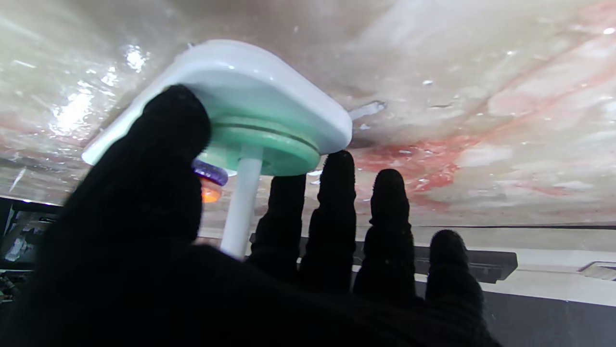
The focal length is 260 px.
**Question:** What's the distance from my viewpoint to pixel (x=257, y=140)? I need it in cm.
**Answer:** 10.6 cm.

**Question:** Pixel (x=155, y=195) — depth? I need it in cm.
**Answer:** 6.3 cm.

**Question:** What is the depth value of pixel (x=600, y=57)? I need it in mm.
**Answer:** 86 mm.

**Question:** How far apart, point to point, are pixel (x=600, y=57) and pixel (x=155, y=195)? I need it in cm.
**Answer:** 14.4 cm.

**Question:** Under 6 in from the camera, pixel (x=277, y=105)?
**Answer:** Yep.

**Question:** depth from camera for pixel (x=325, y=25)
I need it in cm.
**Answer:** 8.0 cm.

